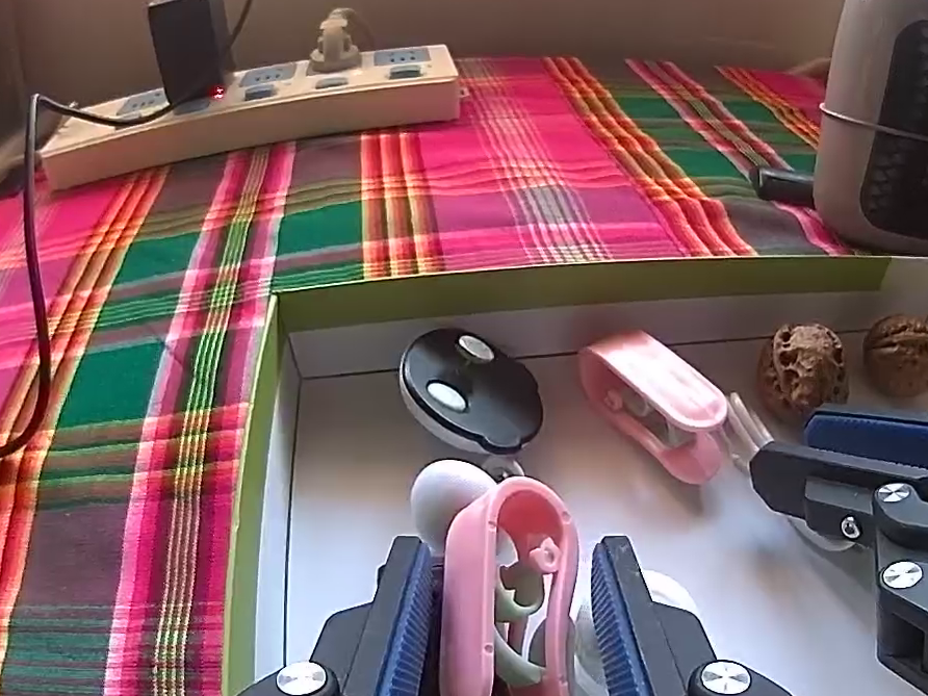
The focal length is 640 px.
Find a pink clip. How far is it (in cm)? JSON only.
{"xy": [633, 378], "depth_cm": 16.2}
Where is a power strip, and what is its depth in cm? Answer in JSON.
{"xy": [402, 86], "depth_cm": 31.0}
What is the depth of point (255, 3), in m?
0.405
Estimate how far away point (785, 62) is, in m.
0.470
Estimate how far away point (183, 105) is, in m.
0.304
